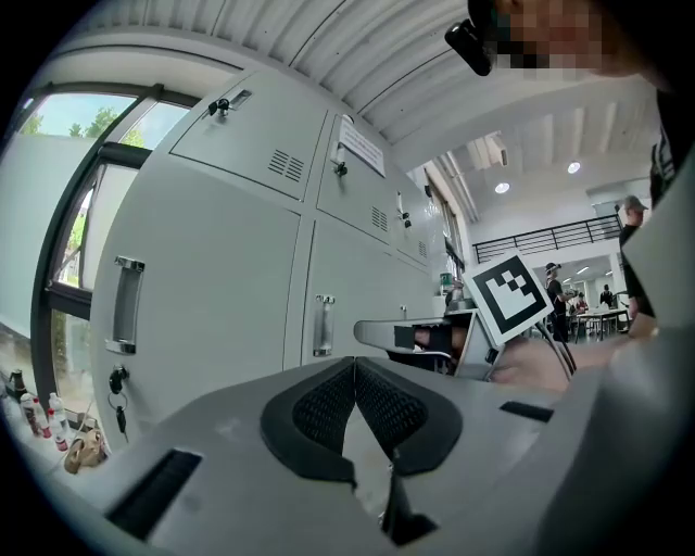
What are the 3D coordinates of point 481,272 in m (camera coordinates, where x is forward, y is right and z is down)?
(0.115, 0.109, -0.005)

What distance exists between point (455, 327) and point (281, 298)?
0.233m

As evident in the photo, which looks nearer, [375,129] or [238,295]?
[238,295]

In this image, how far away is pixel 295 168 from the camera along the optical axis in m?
0.294

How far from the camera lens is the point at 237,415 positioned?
0.042 meters

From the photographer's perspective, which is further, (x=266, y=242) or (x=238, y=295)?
(x=266, y=242)

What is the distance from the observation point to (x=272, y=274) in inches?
9.45

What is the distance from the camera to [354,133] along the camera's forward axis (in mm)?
459

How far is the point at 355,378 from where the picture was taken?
98 mm

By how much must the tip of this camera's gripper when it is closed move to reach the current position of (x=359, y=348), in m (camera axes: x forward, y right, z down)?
(0.228, 0.014, 0.098)

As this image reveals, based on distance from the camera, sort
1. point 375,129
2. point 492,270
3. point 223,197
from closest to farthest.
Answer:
point 492,270
point 223,197
point 375,129

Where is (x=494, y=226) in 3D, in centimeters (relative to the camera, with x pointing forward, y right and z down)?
(447.2, 502.5, -178.7)

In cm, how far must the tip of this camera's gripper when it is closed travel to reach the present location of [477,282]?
10.7

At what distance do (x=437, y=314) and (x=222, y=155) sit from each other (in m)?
0.835

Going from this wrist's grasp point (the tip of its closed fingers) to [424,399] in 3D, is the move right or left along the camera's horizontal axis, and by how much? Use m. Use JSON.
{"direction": "right", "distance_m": 0.022}

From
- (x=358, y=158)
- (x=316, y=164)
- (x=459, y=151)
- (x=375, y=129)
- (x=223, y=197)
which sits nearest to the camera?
(x=223, y=197)

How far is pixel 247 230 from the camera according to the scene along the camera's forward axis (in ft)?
0.717

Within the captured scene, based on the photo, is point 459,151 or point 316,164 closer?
point 316,164

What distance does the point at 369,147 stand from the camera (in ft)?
1.656

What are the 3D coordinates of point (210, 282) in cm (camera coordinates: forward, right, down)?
(17.5, -18.0, 0.7)

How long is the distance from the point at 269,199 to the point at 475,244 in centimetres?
678.0

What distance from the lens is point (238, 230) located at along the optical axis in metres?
0.209

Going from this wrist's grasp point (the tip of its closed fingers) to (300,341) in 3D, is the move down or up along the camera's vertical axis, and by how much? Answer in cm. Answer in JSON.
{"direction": "down", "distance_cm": 5.2}

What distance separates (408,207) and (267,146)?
546 millimetres

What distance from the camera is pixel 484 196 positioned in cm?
425.3

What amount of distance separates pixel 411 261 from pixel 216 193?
0.557 m

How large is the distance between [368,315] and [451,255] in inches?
168.26
